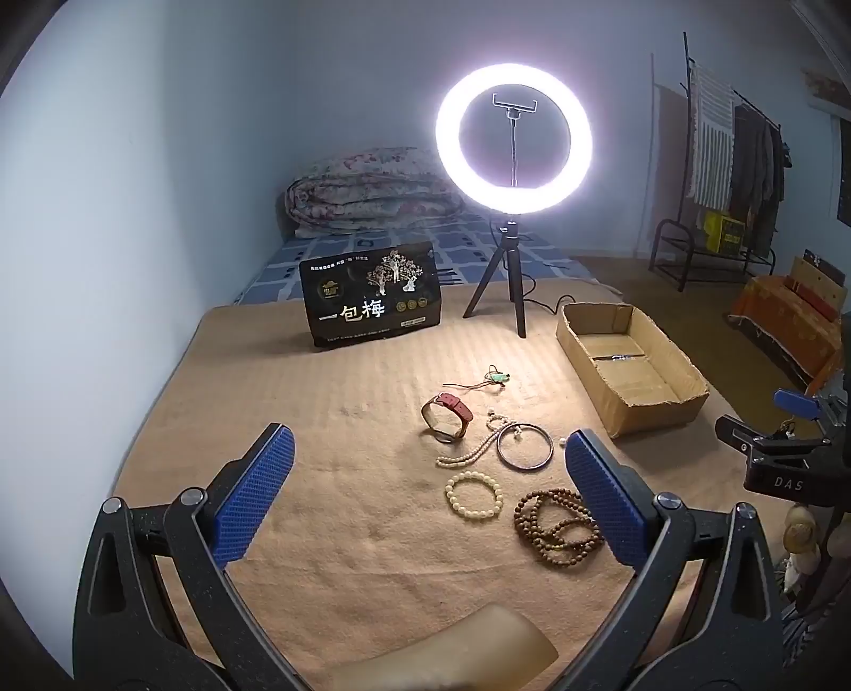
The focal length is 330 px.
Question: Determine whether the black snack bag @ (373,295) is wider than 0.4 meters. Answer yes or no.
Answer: no

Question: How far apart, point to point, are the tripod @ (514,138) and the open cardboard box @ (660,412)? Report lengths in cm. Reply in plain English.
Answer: The Euclidean distance from the tripod @ (514,138) to the open cardboard box @ (660,412) measures 45.8 centimeters.

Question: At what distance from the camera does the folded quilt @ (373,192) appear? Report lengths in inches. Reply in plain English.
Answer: In camera coordinates, the folded quilt @ (373,192) has a depth of 46.2 inches.

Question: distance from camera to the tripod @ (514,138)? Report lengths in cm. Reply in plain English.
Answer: The tripod @ (514,138) is at a depth of 44.8 centimeters.

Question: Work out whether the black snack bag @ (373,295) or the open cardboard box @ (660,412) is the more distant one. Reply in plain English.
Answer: In terms of distance to the camera, between the black snack bag @ (373,295) and the open cardboard box @ (660,412) the larger belongs to the black snack bag.

